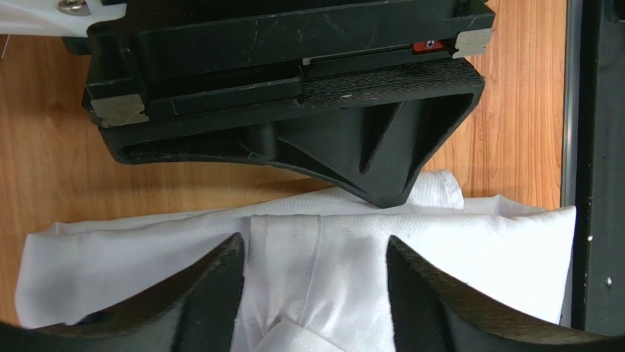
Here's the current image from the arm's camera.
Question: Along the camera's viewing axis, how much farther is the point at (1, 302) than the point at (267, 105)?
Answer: 4.9 centimetres

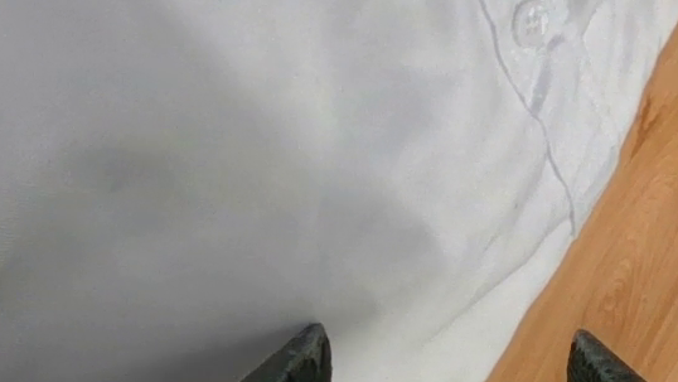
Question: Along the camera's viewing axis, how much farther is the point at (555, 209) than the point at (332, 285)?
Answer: 4.5 centimetres

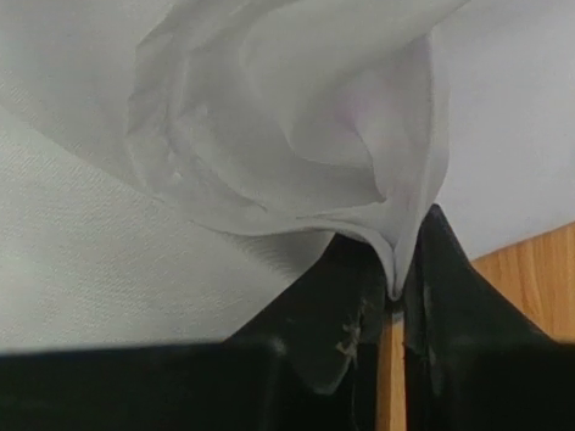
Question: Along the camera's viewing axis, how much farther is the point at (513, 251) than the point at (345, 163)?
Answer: 8.2 centimetres

